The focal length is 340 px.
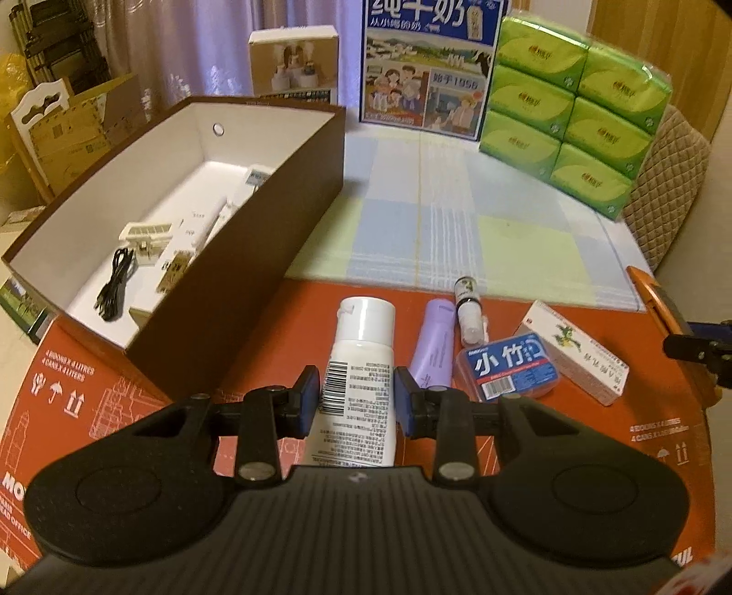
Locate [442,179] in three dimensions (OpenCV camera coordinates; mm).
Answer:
(122, -160, 467)

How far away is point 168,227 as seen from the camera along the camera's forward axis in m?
0.350

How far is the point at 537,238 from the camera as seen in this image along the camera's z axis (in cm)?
39.6

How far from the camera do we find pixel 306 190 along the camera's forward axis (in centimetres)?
33.1

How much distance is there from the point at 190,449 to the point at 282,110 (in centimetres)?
41.2

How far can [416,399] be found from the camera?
0.108 meters

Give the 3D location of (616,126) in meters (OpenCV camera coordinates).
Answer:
(0.365, -0.232, 0.337)

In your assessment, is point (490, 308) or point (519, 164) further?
point (519, 164)

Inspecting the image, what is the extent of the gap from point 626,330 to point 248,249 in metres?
0.413

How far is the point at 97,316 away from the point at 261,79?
397 millimetres

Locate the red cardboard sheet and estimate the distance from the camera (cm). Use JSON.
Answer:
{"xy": [284, 348], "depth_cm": 29.5}

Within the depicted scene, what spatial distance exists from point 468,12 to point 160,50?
1.504 meters

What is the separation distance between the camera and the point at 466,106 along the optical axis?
50.6 centimetres

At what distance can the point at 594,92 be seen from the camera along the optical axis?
0.328 meters

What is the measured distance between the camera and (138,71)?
3.847ft

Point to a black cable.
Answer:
(115, 289)

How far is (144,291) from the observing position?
0.278m

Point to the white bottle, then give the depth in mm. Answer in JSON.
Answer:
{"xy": [362, 366], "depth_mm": 141}
